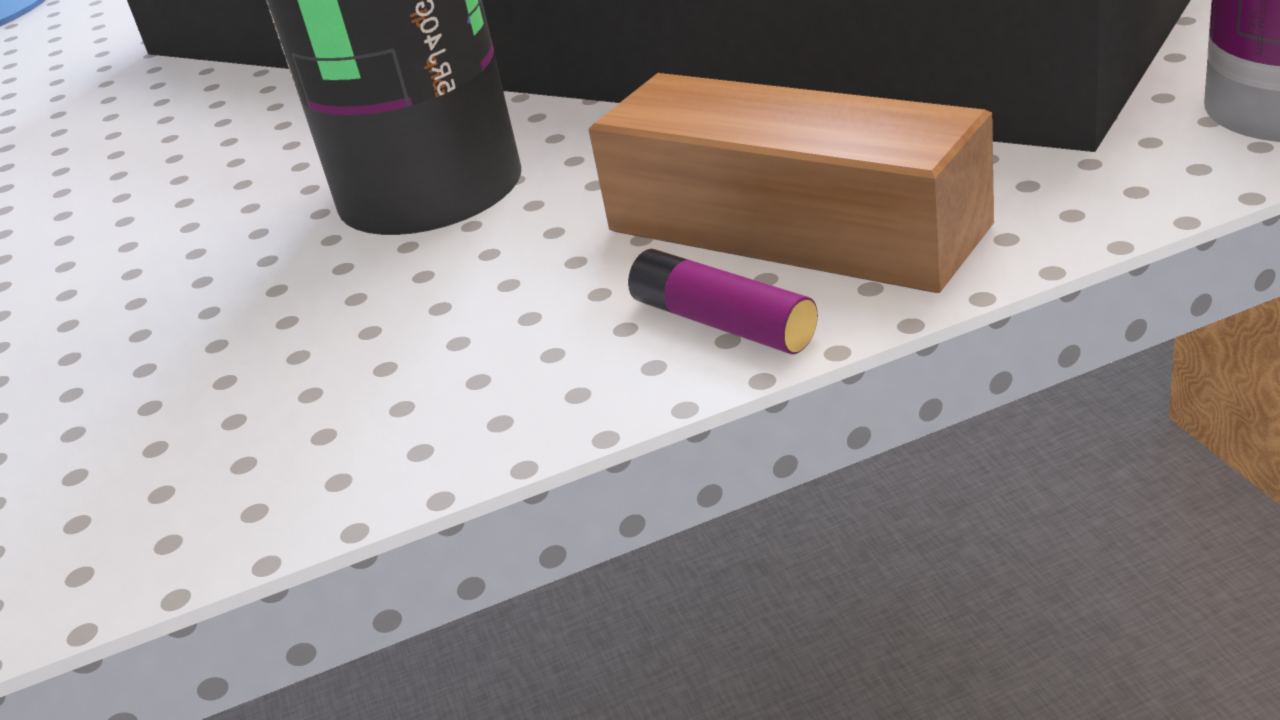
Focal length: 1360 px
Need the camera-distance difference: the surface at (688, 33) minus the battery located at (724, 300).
around 0.101 m
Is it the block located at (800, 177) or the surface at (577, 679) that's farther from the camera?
the surface at (577, 679)
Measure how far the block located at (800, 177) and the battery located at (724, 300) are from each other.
around 0.038 m
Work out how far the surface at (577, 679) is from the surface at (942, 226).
around 1.038 m
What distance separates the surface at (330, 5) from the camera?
around 0.370 m
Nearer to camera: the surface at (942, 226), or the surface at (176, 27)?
the surface at (942, 226)
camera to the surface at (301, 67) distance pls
around 0.389 m
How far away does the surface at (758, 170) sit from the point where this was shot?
around 0.347 m
